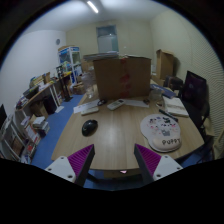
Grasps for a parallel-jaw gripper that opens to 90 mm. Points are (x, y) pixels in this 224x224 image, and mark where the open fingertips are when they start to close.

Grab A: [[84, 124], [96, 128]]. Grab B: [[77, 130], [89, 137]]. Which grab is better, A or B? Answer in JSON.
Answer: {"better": "A", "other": "slips"}

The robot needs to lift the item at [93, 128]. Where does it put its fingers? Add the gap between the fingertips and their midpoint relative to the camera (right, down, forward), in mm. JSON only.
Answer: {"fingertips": [[81, 126], [92, 132]], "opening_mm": 86, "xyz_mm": [-131, 93, 434]}

